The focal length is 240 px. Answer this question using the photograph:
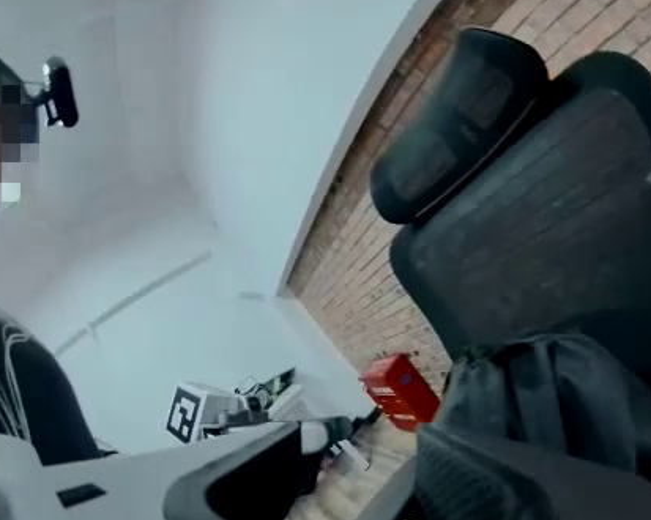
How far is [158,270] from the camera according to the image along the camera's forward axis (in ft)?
6.12

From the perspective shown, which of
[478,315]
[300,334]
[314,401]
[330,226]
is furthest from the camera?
[300,334]

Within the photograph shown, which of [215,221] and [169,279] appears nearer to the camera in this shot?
[169,279]

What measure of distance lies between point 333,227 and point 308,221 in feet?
0.44

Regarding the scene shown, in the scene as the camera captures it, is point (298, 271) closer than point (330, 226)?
No

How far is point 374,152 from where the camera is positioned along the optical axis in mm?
869

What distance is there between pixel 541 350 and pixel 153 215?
9.002ft

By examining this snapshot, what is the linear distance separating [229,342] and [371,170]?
67.80 inches

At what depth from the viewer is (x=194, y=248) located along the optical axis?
6.748 feet

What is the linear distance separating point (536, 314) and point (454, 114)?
31.8 cm

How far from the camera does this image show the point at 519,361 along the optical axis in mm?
162

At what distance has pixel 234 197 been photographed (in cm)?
165.7

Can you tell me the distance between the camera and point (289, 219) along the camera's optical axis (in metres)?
1.27

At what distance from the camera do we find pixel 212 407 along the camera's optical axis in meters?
0.21

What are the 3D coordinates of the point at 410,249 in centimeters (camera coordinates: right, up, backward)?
(16.9, 2.3, -45.9)

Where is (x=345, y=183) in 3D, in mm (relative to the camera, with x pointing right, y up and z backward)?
(85, 339, -1046)

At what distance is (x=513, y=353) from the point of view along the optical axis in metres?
0.17
